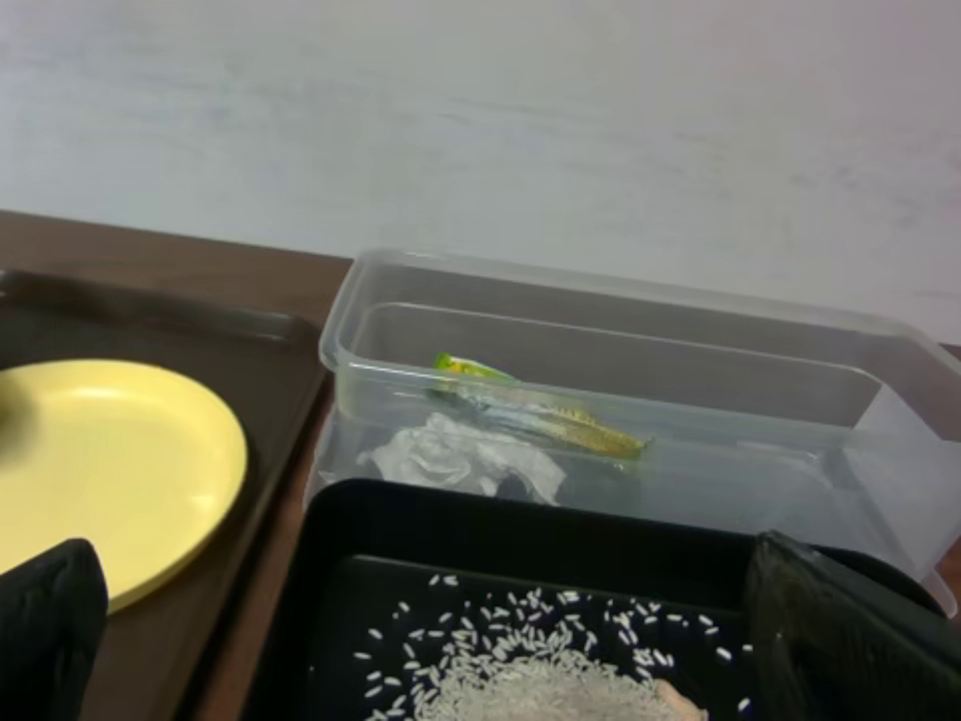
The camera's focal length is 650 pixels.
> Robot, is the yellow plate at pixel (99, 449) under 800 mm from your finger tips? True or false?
True.
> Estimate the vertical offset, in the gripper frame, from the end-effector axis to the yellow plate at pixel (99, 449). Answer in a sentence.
For the arm to point straight at the yellow plate at pixel (99, 449), its up/down shift in gripper coordinates is 119 mm down.
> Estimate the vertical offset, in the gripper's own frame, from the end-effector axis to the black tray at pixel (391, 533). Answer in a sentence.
In the gripper's frame, the vertical correction needed to align with the black tray at pixel (391, 533) is 130 mm down.
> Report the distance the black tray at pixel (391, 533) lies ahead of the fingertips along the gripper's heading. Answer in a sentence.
Along the tool axis, the black tray at pixel (391, 533) sits beyond the tool tip by 171 mm.
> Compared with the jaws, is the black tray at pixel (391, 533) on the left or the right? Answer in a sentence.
To center on the black tray at pixel (391, 533), the arm must translate left.
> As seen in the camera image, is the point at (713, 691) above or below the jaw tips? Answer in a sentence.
In the camera image, the point at (713, 691) is below the jaw tips.
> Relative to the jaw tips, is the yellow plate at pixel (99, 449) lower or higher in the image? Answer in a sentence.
The yellow plate at pixel (99, 449) is higher in the image.
